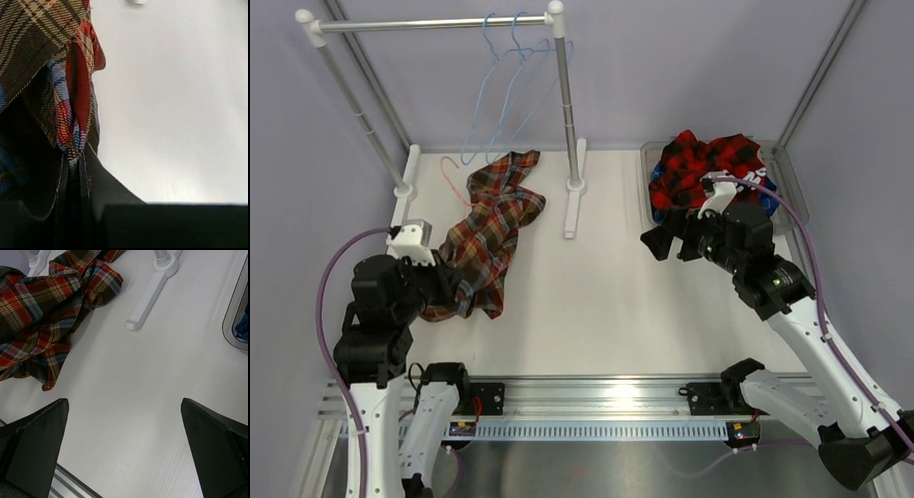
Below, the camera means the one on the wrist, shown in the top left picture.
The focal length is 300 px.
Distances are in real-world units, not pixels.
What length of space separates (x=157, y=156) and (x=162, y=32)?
202 mm

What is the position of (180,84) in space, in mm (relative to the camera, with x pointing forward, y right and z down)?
(486, 87, -63)

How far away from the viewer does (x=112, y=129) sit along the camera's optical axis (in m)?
0.432

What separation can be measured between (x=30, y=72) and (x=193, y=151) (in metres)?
0.382

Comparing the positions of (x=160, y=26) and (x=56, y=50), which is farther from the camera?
(x=160, y=26)

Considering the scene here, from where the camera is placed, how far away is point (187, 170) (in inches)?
18.27

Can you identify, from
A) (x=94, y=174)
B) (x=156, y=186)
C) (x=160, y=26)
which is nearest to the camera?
(x=94, y=174)

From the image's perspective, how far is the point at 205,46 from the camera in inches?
20.33

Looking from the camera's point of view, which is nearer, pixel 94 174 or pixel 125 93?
pixel 94 174

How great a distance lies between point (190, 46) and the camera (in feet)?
1.657

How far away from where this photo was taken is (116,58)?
1.485ft

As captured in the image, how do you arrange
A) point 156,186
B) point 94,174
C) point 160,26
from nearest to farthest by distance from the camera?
point 94,174, point 156,186, point 160,26

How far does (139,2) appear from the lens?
0.480 m

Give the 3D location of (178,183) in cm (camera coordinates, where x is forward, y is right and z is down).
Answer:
(45.5, 7.7, 8.5)

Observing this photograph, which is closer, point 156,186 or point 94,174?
point 94,174

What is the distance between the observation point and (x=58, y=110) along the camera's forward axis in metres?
0.122

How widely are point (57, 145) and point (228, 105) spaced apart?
1.436 feet

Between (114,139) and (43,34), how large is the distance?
0.318m

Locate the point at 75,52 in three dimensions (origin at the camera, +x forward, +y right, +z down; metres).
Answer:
(0.132, -0.022, -0.033)

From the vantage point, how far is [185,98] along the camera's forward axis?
484 millimetres

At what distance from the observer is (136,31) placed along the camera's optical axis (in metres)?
0.473

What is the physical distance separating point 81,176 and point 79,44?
0.219 feet

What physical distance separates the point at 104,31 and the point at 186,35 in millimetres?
143
